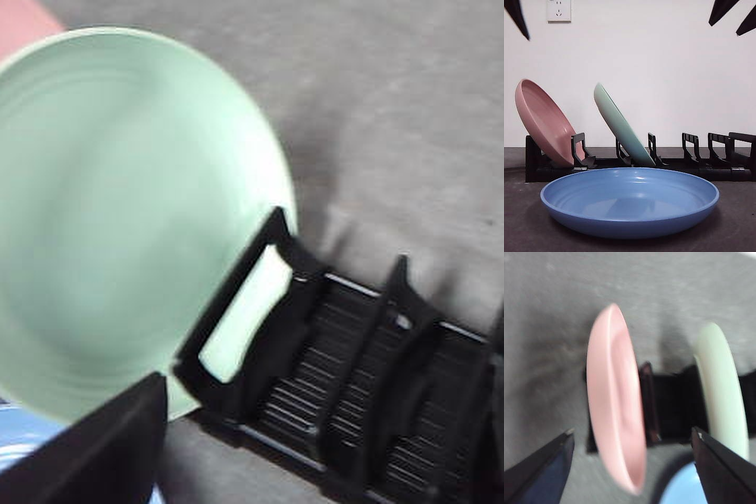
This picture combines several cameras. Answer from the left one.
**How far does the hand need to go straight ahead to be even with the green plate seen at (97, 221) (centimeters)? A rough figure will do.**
22 centimeters from the fingertips.

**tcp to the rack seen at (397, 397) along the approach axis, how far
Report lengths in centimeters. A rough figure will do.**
Estimated 20 centimeters.

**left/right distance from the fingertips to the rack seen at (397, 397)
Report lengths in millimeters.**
Just about 37 millimeters to the right.

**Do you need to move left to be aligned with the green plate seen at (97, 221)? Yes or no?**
yes

